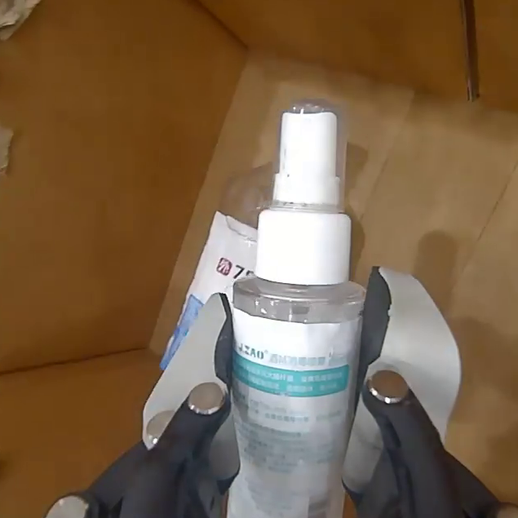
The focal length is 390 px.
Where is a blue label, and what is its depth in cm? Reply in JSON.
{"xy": [281, 382], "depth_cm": 9.8}
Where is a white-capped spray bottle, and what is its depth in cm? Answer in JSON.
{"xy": [299, 310], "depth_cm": 9.5}
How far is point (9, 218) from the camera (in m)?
0.178
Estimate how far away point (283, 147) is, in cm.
9.9
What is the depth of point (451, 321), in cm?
19.9
